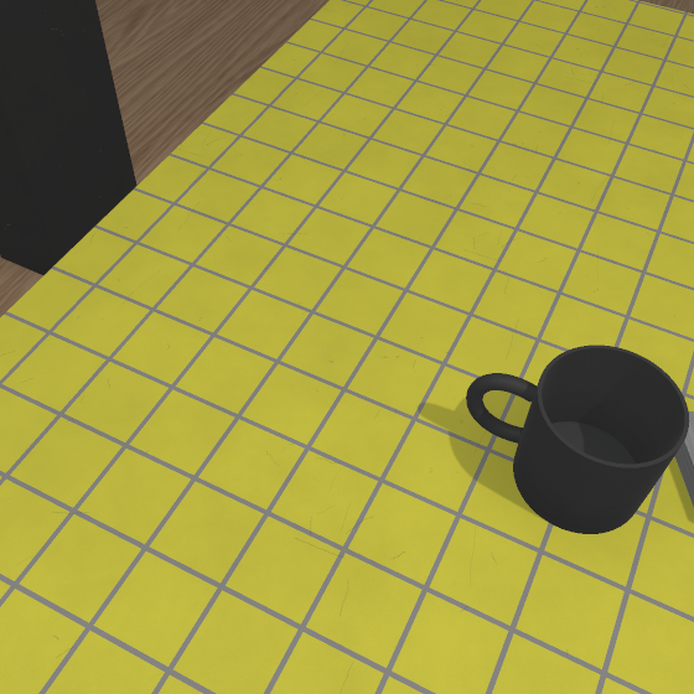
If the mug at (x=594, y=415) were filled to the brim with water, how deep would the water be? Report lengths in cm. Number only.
7.3
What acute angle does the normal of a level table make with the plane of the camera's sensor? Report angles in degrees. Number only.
51
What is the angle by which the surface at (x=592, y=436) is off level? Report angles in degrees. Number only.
0
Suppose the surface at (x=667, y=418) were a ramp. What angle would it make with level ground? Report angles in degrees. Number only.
90
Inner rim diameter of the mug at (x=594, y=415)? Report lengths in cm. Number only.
7.6
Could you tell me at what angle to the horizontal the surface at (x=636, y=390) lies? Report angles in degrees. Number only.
90
